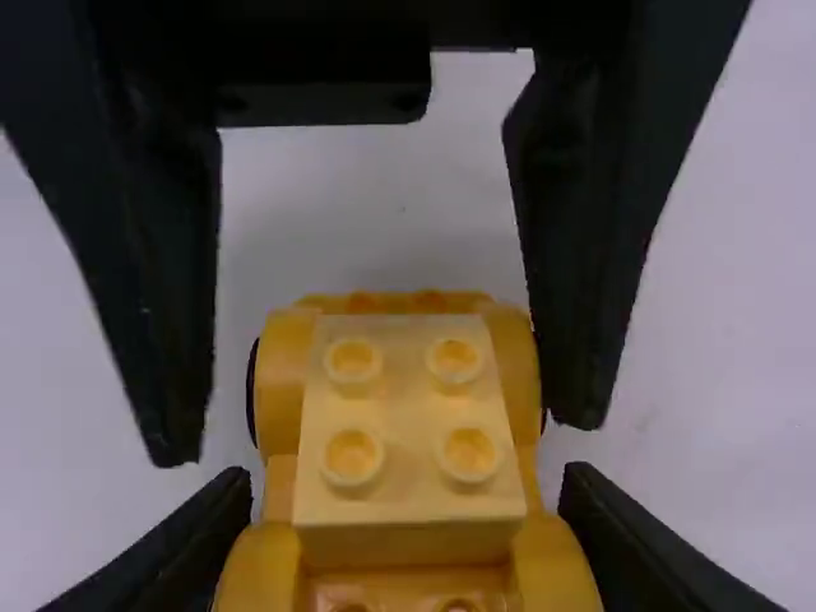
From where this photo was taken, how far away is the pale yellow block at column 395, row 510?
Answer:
Approx. 7.0 centimetres.
